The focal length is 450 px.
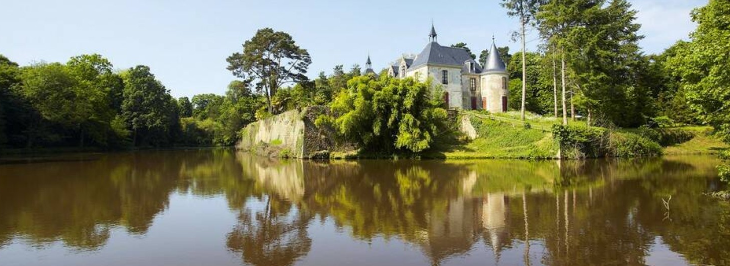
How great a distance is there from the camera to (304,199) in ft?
42.7

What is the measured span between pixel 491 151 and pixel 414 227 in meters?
21.8

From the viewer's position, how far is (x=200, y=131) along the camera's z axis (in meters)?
68.6

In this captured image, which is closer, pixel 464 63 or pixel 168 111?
pixel 464 63

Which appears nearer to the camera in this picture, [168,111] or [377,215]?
[377,215]

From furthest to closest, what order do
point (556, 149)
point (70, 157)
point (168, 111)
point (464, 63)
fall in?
1. point (168, 111)
2. point (464, 63)
3. point (70, 157)
4. point (556, 149)

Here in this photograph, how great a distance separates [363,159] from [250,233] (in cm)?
2037

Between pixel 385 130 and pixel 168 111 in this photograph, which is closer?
pixel 385 130

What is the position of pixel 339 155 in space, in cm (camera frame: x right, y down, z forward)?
(-172, 155, 3063)

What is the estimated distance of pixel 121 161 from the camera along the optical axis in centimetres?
3082

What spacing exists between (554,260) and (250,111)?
56.6m

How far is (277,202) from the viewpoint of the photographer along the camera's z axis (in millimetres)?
12449

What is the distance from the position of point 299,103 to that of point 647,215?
31.4 metres

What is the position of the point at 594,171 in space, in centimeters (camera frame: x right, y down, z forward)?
(995, 167, 1963)

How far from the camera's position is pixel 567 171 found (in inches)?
785

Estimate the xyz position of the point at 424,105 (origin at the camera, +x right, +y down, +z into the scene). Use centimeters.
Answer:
(396, -184, 3023)

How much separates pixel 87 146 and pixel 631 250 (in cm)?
5115

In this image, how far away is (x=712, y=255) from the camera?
685 cm

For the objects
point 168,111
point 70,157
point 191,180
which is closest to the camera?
point 191,180

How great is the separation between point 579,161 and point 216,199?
20.3 m

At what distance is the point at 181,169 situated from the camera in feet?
80.0

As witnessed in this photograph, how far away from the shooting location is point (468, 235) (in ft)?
27.2

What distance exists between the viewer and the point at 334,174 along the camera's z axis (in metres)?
19.9
